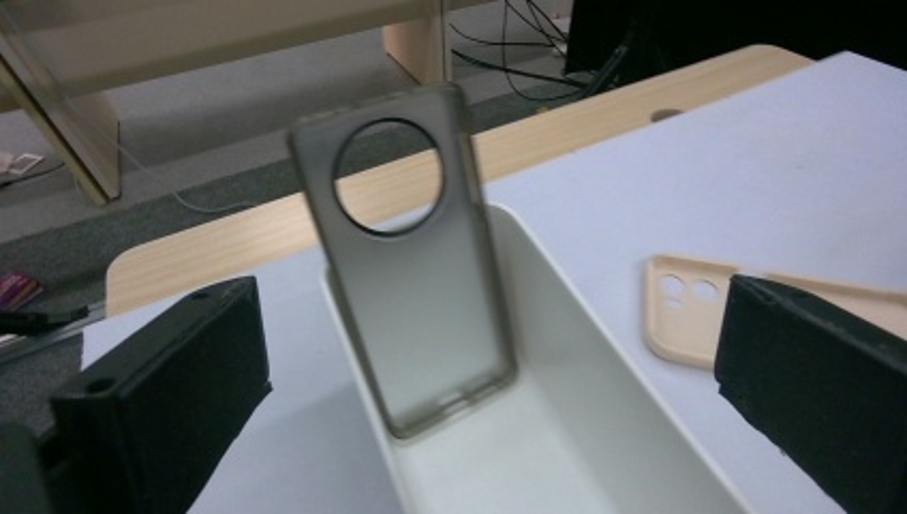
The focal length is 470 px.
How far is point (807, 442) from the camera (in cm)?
7.3
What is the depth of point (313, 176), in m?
0.185
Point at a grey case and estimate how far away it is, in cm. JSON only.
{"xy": [413, 277], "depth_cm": 22.0}
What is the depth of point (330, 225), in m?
0.192
